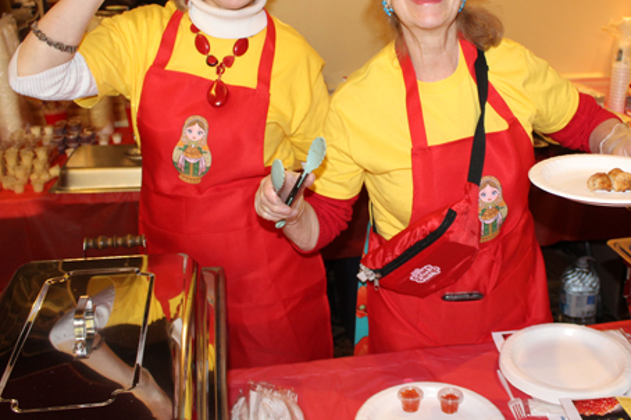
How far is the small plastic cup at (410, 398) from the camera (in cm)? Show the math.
Edges: (410, 384), (410, 412)
Real size ≈ 5.0 cm
Size in pixels = 412 − 384 = 28 px
Focal length ≈ 590 px
Depth = focal length × real size ÷ size in pixels = 590 × 5.0 ÷ 28 = 105.4 cm
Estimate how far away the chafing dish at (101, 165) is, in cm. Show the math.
Edges: (60, 168), (141, 168)
Real size ≈ 31.4 cm
Size in pixels = 141 − 60 = 81 px
Depth = focal length × real size ÷ size in pixels = 590 × 31.4 ÷ 81 = 228.7 cm
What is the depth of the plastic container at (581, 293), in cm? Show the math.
Edges: (584, 255), (579, 323)
Real size ≈ 26.3 cm
Size in pixels = √((584 − 579)² + (323 − 255)²) = 68 px
Depth = focal length × real size ÷ size in pixels = 590 × 26.3 ÷ 68 = 228.2 cm
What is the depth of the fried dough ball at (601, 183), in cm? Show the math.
Edges: (586, 182), (611, 182)
Real size ≈ 5.3 cm
Size in pixels = 611 − 586 = 25 px
Depth = focal length × real size ÷ size in pixels = 590 × 5.3 ÷ 25 = 125.1 cm
